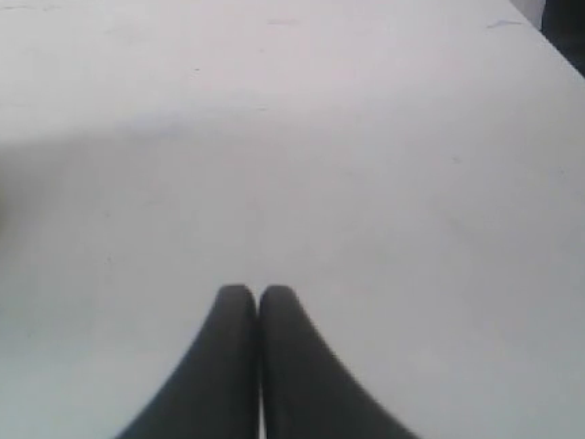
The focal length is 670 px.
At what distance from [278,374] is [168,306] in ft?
0.85

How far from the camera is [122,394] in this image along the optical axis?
297mm

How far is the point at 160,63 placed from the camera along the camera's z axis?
21.53 inches

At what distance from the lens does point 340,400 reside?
0.08 meters

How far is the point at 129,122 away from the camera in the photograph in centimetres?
47.3

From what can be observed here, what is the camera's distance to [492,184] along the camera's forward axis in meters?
0.41

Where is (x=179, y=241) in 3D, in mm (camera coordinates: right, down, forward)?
(-63, 13, 373)

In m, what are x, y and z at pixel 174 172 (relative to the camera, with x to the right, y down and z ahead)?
(-0.076, -0.030, 0.425)

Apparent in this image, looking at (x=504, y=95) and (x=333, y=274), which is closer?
(x=333, y=274)

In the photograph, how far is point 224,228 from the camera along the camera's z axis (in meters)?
0.38

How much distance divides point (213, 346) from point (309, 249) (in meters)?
0.28

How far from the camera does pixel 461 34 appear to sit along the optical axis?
1.903ft

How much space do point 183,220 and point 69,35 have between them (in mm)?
298

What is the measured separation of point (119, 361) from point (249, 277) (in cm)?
7.9

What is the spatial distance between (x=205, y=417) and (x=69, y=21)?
616 millimetres

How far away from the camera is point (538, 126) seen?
0.46 metres

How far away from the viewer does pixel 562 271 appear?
357mm

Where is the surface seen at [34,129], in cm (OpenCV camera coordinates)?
(-18.5, -6.4, 46.6)

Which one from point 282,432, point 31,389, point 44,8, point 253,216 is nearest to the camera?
point 282,432

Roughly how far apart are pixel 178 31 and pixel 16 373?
0.38 m

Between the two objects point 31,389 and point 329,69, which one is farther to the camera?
point 329,69

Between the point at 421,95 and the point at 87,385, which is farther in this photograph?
the point at 421,95

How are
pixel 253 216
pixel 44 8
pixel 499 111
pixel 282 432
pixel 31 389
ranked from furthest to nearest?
pixel 44 8 → pixel 499 111 → pixel 253 216 → pixel 31 389 → pixel 282 432
